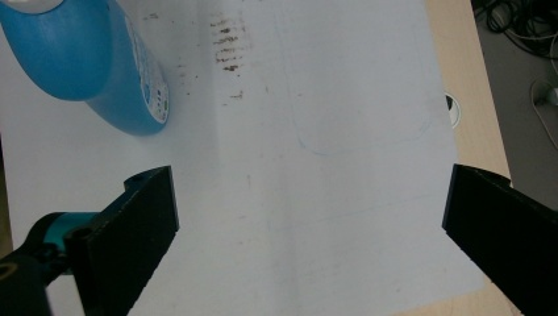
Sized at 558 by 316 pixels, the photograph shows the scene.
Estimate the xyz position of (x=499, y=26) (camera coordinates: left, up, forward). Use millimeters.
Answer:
(-944, 559, 1215)

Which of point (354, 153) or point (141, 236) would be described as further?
point (354, 153)

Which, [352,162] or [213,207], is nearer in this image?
[213,207]

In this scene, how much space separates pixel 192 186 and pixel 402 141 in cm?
25.7

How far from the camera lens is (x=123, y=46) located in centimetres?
18.5

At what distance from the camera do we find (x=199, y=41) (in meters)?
0.326

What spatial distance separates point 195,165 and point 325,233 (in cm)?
16.6

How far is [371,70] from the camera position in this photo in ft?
1.174

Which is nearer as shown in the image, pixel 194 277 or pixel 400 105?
pixel 194 277

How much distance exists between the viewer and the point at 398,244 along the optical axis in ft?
1.120

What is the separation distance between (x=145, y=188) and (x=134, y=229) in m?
0.012

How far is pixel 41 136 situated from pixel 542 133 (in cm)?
165.5

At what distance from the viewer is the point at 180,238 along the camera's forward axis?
304 mm

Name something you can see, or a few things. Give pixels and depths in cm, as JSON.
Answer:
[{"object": "bottle", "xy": [84, 59], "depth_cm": 15.7}, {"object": "white cover", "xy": [227, 33], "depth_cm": 33.2}]

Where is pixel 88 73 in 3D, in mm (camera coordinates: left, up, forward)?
(108, 48, 161)

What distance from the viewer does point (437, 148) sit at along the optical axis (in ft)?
1.195

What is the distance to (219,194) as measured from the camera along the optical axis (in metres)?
0.315

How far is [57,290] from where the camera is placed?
282 mm
